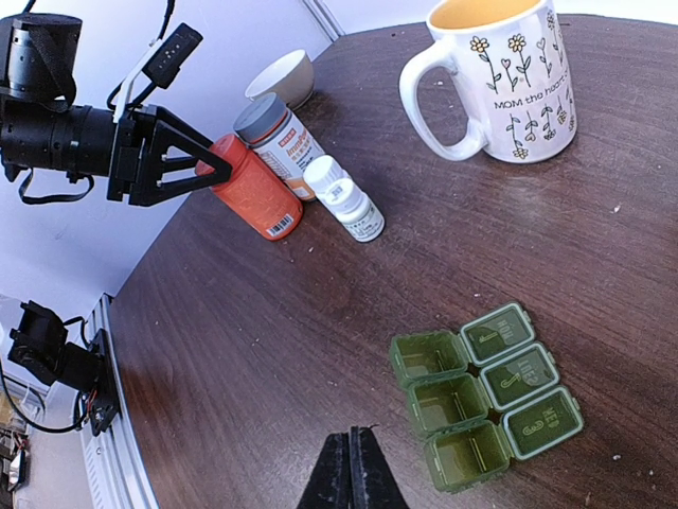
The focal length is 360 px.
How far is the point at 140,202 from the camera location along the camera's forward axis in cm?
24.6

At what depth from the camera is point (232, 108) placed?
64.3cm

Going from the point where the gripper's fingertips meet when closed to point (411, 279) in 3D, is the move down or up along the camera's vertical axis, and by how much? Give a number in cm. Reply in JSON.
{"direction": "up", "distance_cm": 3.5}

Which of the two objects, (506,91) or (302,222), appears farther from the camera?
(302,222)

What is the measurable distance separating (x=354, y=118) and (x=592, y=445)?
15.90 inches

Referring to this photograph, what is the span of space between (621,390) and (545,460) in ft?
0.176

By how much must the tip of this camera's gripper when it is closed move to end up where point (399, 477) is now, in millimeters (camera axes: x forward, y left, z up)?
(85, -30, -75)

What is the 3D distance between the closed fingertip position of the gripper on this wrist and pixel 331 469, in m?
0.023

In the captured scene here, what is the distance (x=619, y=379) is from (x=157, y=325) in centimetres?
46.7

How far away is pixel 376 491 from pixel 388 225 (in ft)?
0.795

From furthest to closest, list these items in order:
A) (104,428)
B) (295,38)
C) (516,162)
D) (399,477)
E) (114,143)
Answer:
(295,38) > (104,428) > (516,162) > (114,143) > (399,477)

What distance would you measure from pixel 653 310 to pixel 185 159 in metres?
0.388

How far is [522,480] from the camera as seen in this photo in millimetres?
142

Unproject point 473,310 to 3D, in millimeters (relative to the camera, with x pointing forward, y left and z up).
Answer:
(213, -80, -36)

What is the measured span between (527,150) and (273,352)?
0.249 meters

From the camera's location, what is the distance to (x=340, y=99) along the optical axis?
471 mm

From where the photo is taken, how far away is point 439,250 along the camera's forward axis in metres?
0.251

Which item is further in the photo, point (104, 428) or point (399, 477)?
point (104, 428)

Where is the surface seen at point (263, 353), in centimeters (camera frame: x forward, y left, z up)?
(28.7, 6.8, -8.5)

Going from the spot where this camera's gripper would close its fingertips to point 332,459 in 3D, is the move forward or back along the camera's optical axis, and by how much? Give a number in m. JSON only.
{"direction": "back", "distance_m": 0.018}

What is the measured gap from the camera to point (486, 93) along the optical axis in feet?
0.670

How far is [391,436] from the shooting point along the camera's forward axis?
19.5 centimetres

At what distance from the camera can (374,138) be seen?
37.1 cm

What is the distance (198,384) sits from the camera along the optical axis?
12.18 inches

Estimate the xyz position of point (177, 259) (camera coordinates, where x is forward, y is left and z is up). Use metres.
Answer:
(0.472, 0.236, -0.010)

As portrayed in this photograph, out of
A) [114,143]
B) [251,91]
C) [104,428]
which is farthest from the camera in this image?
[251,91]
